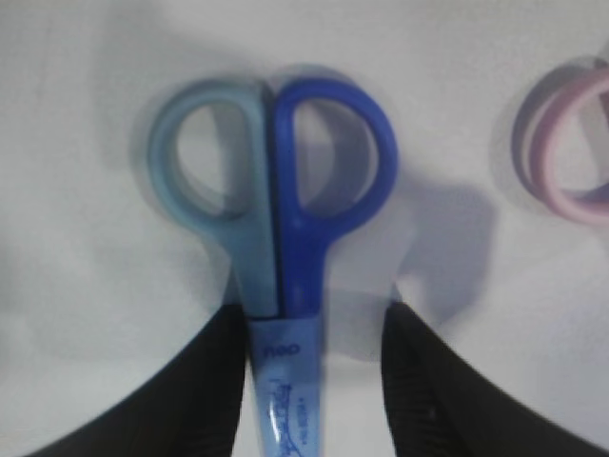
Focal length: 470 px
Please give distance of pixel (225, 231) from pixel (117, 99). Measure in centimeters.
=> 3.6
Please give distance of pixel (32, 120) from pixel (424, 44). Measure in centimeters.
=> 8.3
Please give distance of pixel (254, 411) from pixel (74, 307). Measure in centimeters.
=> 5.4
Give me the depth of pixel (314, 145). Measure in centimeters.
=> 10.3
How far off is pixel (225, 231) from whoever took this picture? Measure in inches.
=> 4.2
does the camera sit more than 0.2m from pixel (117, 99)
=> No.
